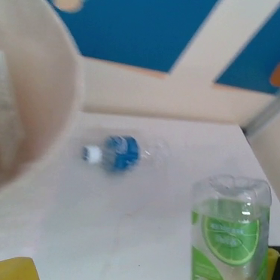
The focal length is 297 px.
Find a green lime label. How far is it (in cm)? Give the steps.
Pixel: (232, 234)
Opposite edges: (205, 240), (257, 243)
Size in pixels = sqrt((257 - 205)^2 + (243 - 240)^2) = 52 px
Real size ≈ 4.2 cm
Distance = focal length * real size / size in pixels = 297 * 4.2 / 52 = 24.0 cm
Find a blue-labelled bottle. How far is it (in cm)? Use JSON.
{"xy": [119, 151], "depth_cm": 50.7}
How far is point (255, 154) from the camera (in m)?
0.934
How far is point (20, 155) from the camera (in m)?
0.314
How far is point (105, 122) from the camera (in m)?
0.608
